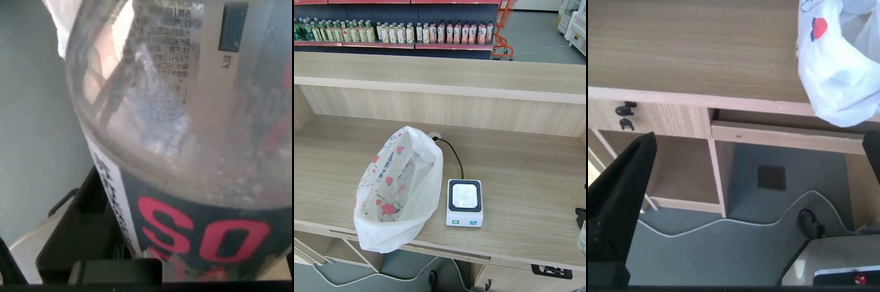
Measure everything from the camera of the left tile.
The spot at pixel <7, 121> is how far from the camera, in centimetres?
139.4 cm
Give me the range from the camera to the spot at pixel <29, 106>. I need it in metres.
1.442 m
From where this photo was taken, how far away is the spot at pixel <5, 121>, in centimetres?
139.4 cm
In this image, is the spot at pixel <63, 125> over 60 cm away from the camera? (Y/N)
Y
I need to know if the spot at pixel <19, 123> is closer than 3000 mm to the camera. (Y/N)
Y
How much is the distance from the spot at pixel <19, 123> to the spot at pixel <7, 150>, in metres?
0.148 m
